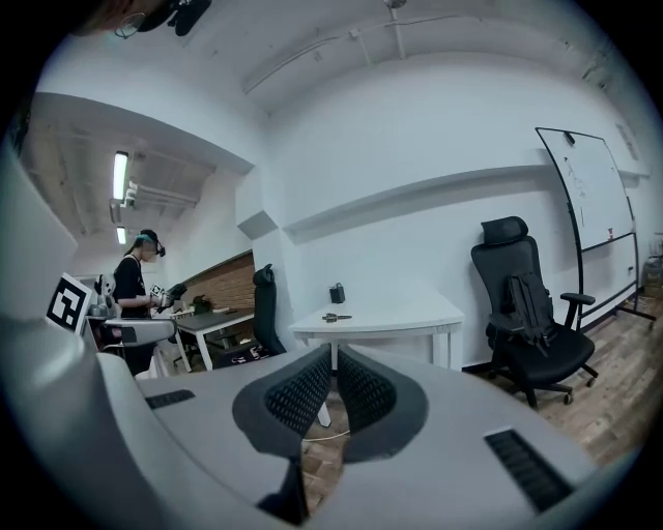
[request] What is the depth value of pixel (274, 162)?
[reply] roughly 1.511 m
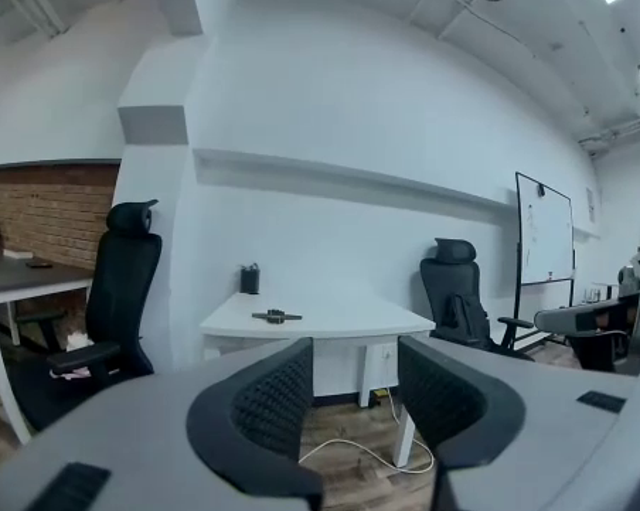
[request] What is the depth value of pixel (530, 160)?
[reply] roughly 1.509 m
